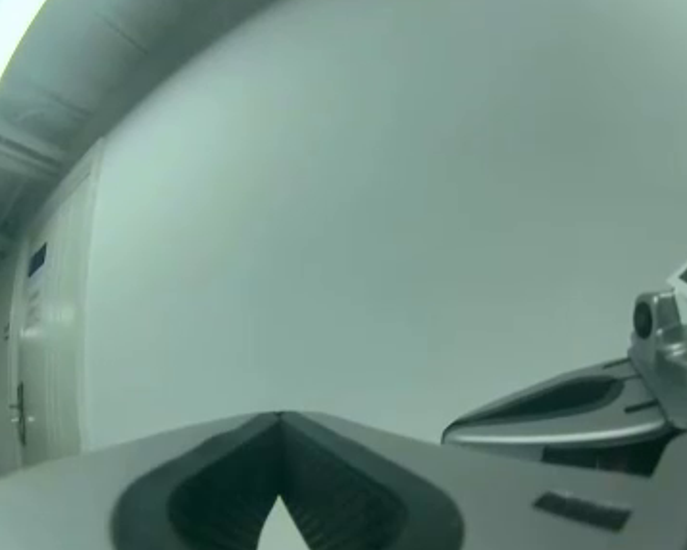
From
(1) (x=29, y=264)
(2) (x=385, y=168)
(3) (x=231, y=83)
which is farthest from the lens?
(1) (x=29, y=264)

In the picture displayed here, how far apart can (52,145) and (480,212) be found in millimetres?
1474

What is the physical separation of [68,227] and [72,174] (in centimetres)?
24.9

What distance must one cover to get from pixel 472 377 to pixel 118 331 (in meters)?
0.68

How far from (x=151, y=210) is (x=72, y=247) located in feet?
1.41

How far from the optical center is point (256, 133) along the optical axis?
0.48 metres

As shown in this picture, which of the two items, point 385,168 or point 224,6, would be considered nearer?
point 385,168

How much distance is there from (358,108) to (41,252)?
4.113 feet

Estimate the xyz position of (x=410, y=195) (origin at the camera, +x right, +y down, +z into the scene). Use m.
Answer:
(0.091, -0.105, 0.385)

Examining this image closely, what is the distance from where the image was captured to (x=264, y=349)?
1.345ft

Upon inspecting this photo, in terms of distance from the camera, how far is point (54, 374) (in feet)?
1.95

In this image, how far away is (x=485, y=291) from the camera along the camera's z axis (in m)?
0.34

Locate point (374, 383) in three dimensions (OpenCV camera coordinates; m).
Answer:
(0.042, 0.136, 0.359)

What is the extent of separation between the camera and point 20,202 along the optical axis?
0.95 meters

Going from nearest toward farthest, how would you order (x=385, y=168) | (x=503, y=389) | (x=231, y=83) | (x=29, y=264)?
1. (x=503, y=389)
2. (x=385, y=168)
3. (x=231, y=83)
4. (x=29, y=264)

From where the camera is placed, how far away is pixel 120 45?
0.65 meters

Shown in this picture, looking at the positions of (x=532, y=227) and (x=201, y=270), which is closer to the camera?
(x=532, y=227)

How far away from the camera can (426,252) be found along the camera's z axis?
368mm

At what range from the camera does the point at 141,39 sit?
66.4 cm

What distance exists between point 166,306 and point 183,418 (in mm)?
215

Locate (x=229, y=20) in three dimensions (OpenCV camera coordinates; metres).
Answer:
(-0.266, -0.695, 0.586)

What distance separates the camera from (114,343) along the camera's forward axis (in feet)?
1.70

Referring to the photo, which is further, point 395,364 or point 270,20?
point 270,20
